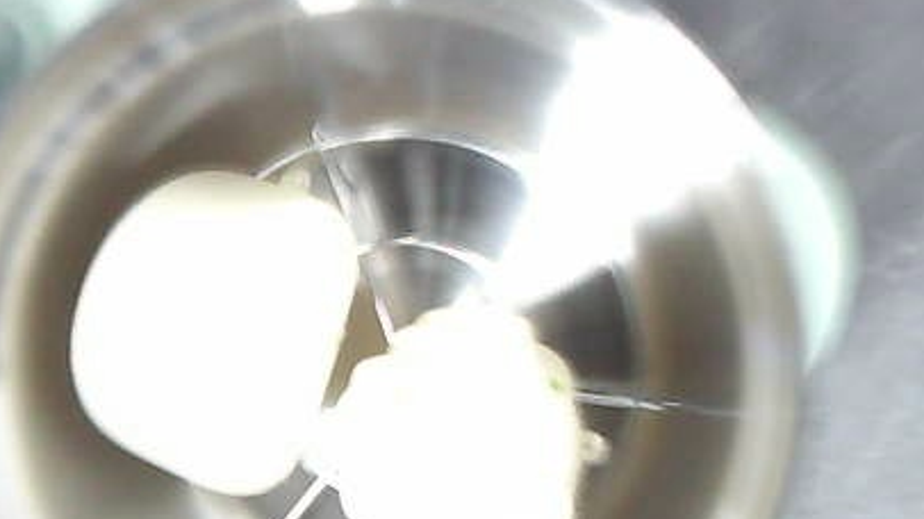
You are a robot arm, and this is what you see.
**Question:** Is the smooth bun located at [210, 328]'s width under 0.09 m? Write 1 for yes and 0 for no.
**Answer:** 1

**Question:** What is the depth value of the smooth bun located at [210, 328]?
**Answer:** Approximately 0.187 m.

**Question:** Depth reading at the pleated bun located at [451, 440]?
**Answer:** Estimated at 0.202 m.

